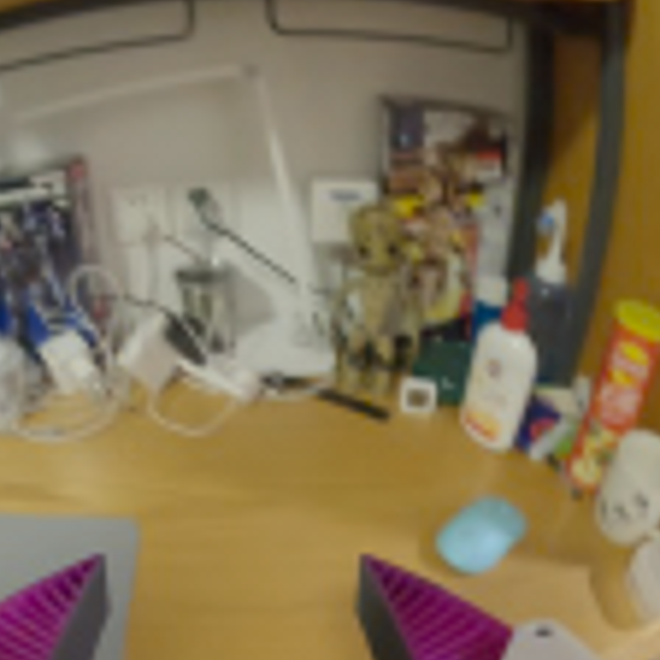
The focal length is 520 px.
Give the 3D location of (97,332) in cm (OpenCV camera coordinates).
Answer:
(-33.5, 0.1, 69.5)

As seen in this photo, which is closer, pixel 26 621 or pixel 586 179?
pixel 26 621

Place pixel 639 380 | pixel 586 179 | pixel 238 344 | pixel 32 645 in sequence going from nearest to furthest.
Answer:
pixel 32 645 < pixel 639 380 < pixel 586 179 < pixel 238 344

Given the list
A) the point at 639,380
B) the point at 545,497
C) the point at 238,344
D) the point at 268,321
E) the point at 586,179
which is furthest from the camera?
the point at 268,321

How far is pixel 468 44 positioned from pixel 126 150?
510 mm

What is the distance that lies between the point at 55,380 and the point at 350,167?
0.517 m

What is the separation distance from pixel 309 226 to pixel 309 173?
7.8cm

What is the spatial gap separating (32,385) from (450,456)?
570mm

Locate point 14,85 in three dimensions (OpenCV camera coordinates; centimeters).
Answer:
(-42.6, -36.4, 57.4)

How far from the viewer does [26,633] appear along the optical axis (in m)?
0.088

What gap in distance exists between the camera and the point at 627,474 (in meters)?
0.437

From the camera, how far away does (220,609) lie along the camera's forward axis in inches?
15.55

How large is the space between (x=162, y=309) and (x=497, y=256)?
1.583 ft

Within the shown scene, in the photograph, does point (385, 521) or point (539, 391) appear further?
point (539, 391)

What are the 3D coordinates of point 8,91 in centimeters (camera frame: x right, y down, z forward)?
(-43.6, -35.7, 57.5)

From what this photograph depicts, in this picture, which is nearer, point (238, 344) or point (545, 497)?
point (545, 497)

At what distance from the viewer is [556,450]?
1.887ft

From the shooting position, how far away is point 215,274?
0.702 meters

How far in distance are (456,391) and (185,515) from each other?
37.2 cm

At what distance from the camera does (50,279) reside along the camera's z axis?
2.100 ft

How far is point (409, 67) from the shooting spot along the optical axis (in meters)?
0.657

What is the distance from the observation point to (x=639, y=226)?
1.725ft

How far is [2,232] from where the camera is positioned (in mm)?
593
